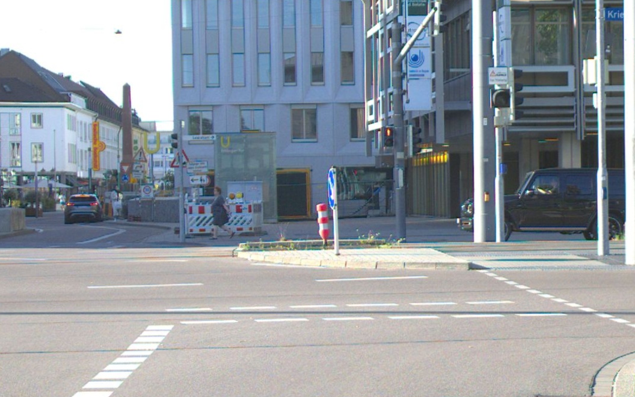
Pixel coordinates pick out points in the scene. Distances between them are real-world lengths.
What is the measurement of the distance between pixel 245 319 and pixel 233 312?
1.01m

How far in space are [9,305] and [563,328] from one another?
276 inches

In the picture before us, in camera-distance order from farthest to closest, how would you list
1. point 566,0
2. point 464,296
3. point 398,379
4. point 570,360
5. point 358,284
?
point 566,0 > point 358,284 > point 464,296 > point 570,360 > point 398,379

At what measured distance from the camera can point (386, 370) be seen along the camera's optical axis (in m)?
15.5

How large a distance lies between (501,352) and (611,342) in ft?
5.08

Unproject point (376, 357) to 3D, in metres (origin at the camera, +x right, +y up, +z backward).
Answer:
(0.48, -1.29, -16.77)

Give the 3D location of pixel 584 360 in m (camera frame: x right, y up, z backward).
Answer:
(2.13, -1.28, -16.33)

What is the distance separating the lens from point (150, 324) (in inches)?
806

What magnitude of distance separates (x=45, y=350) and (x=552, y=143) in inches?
2275

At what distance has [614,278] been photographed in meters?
26.6

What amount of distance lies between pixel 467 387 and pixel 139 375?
2.58 meters

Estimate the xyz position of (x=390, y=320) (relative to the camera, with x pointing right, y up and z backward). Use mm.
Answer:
(741, -1223, -20837)

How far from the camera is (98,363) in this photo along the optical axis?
16.5 m

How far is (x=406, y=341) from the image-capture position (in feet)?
60.3

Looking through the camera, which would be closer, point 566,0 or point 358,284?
point 358,284

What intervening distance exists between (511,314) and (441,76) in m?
45.8

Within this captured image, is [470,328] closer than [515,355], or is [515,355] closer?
[515,355]

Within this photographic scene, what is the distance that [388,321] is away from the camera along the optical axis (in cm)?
2046

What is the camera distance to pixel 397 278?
2689cm

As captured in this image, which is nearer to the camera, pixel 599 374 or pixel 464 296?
pixel 599 374

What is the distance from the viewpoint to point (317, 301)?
2366cm

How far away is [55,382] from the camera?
49.1 ft

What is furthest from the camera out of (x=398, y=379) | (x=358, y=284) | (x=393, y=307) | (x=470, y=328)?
(x=358, y=284)
